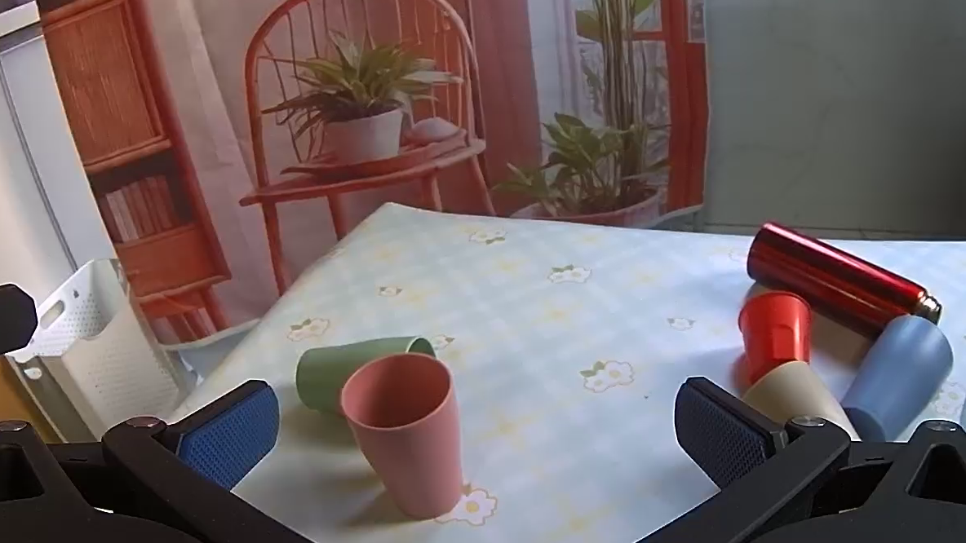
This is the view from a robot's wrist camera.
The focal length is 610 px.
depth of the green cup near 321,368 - 46.9 centimetres.
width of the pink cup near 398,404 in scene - 6.2 centimetres.
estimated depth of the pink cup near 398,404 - 39.2 centimetres.
